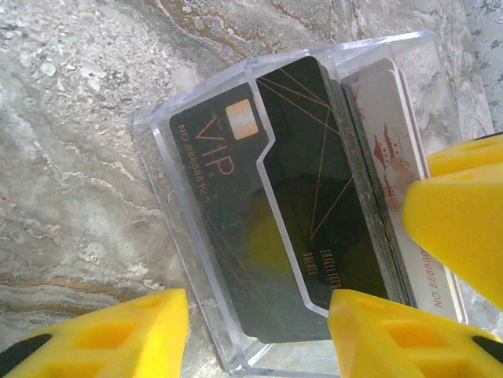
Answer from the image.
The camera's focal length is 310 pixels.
**What three-part shift, in the hand's frame, reaches the case?**
7 mm to the right, 37 mm up, 20 mm forward

